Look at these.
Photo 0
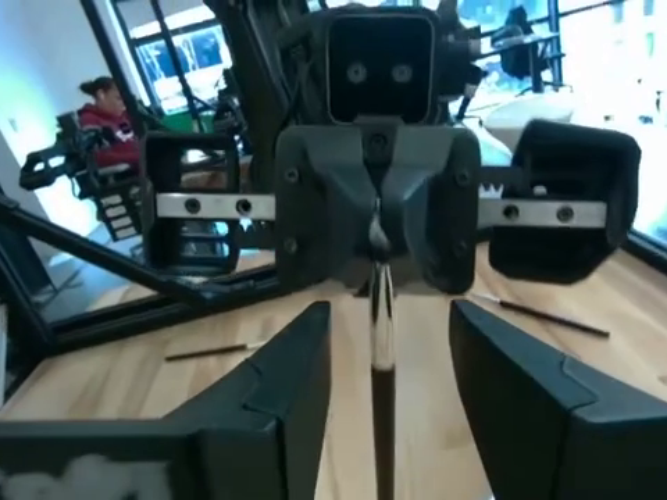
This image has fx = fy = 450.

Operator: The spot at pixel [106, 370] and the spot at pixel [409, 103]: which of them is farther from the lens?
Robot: spot at pixel [106, 370]
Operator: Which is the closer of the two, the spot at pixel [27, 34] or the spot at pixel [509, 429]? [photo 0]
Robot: spot at pixel [509, 429]
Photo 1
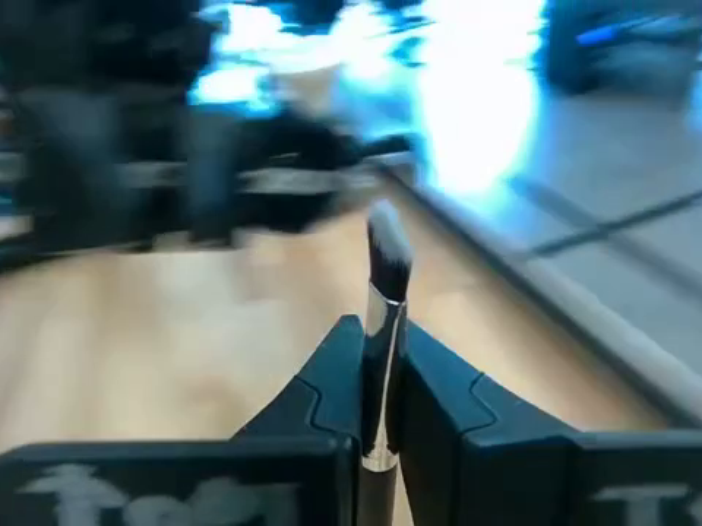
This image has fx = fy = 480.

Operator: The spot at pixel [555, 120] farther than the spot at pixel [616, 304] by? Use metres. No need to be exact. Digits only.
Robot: 1.29
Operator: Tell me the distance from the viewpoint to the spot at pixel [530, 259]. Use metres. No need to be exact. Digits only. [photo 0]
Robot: 0.18
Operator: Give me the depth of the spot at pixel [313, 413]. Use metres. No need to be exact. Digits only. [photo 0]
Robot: 0.08
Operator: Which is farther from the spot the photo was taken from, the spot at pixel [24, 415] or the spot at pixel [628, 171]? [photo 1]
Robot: spot at pixel [628, 171]
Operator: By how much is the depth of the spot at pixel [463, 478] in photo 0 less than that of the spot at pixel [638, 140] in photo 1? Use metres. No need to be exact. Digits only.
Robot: 2.18
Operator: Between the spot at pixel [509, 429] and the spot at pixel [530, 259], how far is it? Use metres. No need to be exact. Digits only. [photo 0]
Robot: 0.12
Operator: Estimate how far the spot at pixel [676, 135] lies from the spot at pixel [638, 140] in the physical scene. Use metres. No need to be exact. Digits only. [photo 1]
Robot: 0.20
